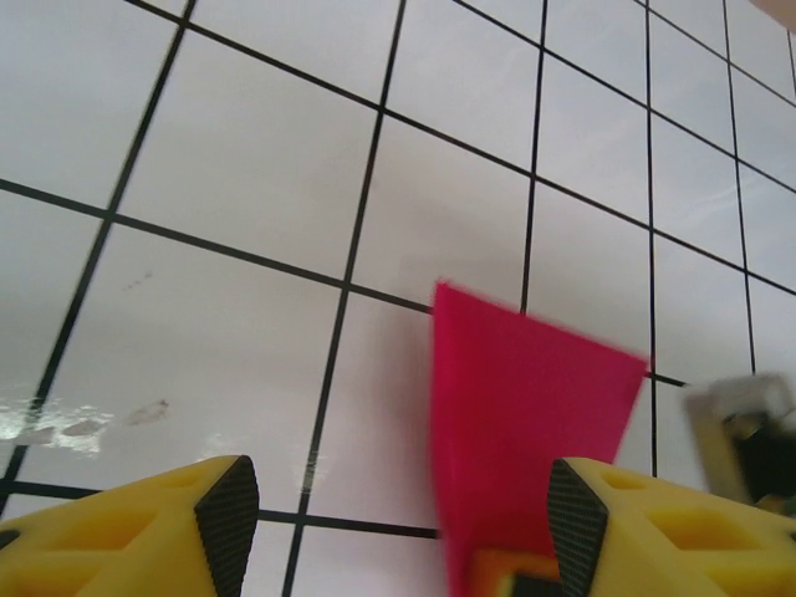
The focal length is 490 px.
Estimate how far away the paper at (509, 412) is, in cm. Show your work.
Real span ≈ 11.2 cm
Endpoints: (448, 574), (544, 322)
Apparent span = sqrt((544 - 448)^2 + (574 - 322)^2) = 270 px
Distance = focal length * real span / apparent span = 490 * 11.2 / 270 = 20.3 cm
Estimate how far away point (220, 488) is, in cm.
7.9
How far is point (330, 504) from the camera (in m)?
0.201
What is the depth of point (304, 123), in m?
0.237
